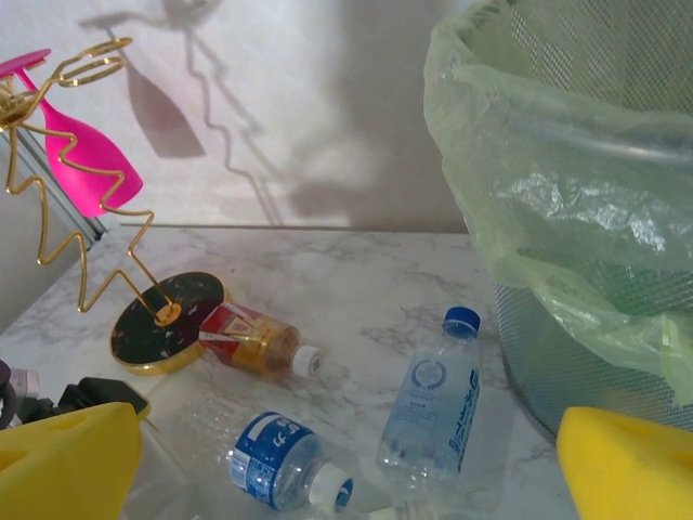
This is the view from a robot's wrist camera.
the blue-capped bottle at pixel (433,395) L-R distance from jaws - right 0.064 metres
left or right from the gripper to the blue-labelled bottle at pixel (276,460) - left
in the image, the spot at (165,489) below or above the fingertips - below
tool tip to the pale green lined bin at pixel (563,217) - 0.102 metres
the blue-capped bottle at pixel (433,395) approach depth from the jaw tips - 0.185 metres
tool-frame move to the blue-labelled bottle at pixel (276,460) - left 0.054 metres / down 0.192 metres / forward 0.154 metres
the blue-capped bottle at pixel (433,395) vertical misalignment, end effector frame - down 0.156 metres
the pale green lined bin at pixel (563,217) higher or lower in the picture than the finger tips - higher
